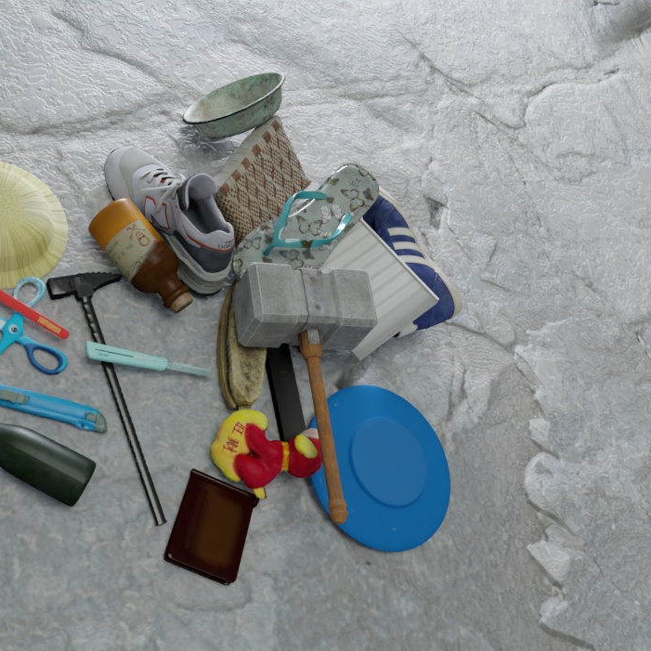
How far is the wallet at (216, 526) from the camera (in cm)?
99.6
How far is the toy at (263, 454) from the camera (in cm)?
103.4
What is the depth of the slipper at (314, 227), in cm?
114.8
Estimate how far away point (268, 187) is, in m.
1.166
